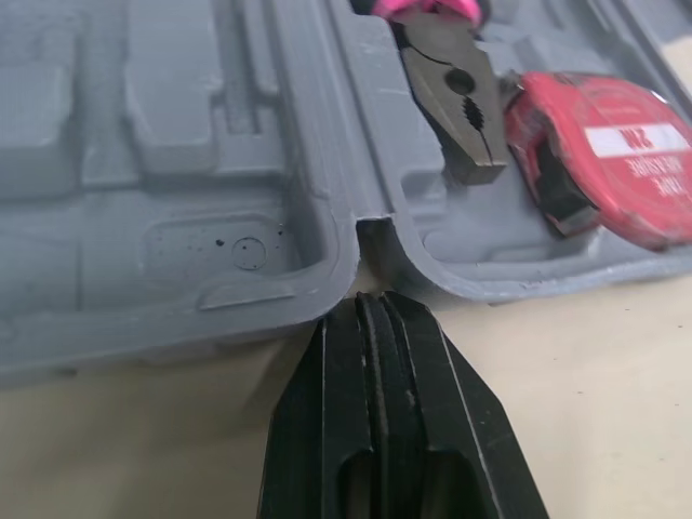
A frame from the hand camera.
1. Which one is more in the foreground, the red tape measure near <616, 150> or point <438, 372>?
point <438, 372>
2. Which one is more in the foreground, point <478, 195> or point <200, 151>?
point <200, 151>
3. Calculate the distance from point <438, 372> to the red tape measure near <616, 150>. Give it in mm. Just the number.
84
4. depth of point <265, 29>
Give it in mm. Just the number.
105
5. From where this photo was taken, how far away is point <244, 118>? Give it in mm. Just the number.
97
